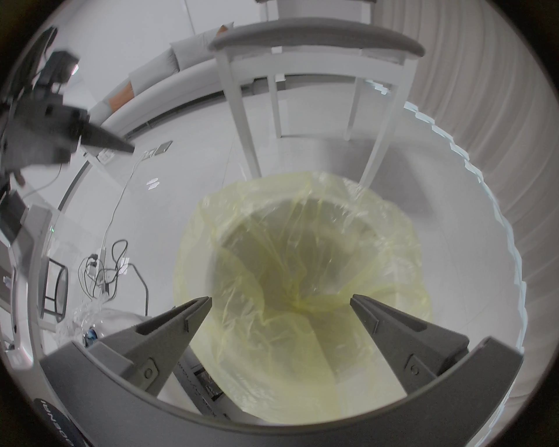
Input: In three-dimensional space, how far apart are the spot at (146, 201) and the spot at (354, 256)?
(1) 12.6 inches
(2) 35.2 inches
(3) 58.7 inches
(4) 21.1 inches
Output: (2)
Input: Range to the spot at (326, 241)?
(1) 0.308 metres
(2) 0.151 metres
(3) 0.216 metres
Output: (3)
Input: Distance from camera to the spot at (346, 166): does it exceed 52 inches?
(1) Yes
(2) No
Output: (2)
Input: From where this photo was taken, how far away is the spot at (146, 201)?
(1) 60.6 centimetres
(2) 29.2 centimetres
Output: (1)
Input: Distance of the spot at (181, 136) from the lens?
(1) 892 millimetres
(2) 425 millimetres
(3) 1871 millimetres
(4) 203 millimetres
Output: (1)
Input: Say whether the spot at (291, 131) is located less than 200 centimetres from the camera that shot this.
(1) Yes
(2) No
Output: (1)
